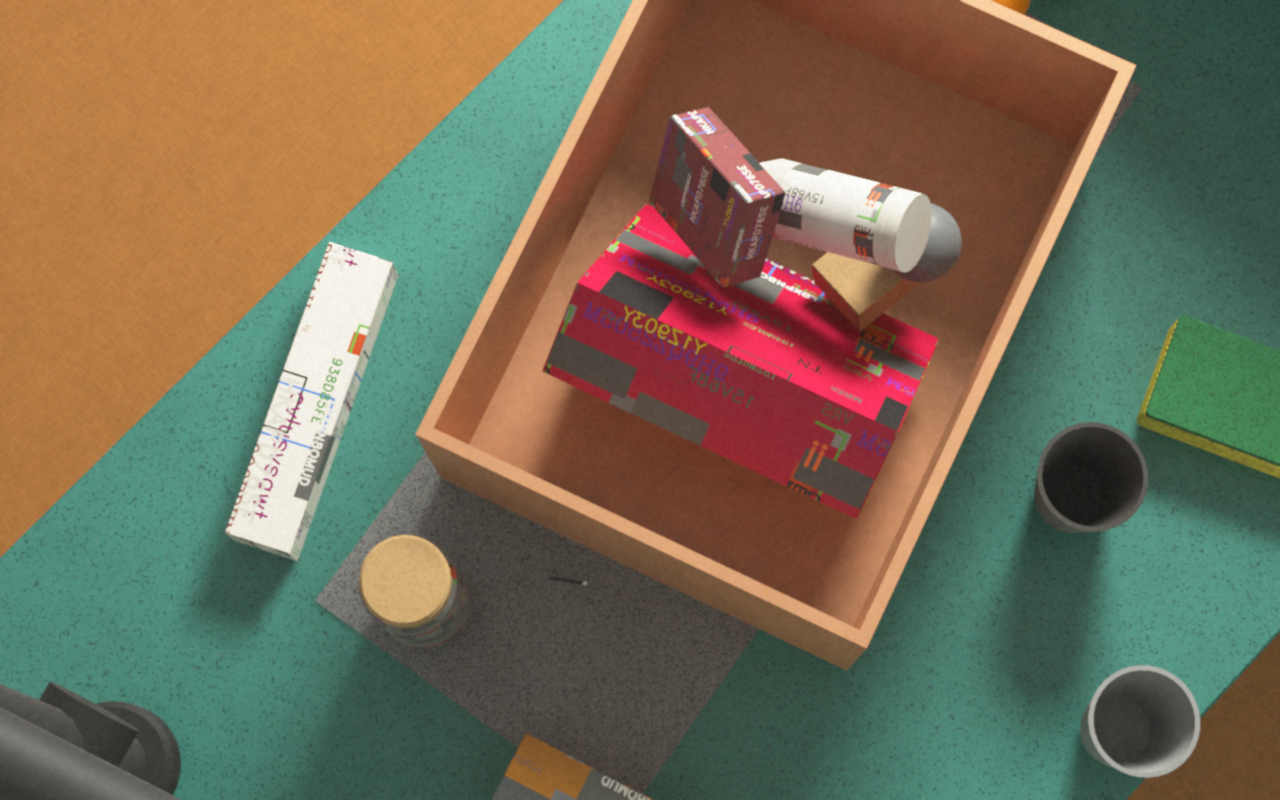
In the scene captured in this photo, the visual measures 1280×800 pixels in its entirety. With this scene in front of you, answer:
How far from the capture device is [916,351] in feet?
5.382

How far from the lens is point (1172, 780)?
7.976 feet

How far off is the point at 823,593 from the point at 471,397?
27.0 centimetres

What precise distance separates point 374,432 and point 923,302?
0.381m

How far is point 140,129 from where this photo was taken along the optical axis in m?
2.560

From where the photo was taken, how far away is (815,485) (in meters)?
1.552

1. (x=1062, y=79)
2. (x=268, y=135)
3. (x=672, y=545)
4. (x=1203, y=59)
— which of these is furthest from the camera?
(x=268, y=135)

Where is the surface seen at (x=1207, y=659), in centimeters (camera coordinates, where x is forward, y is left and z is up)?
(167.4, -37.5, -17.1)

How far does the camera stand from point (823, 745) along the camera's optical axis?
166.6 centimetres

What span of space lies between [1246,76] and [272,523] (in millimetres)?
731

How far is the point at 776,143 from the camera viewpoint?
1.737 meters

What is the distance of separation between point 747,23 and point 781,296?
225mm

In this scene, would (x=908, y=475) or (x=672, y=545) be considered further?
(x=908, y=475)

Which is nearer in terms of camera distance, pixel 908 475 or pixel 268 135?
pixel 908 475

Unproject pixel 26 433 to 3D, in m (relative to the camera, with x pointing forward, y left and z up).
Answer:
(2.504, 0.606, -0.033)

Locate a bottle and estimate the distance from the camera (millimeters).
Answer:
(851, 215), 1534 millimeters

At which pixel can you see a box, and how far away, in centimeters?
[741, 363], 153.5 centimeters

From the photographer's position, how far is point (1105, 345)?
1713mm

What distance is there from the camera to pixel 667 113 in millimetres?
1741
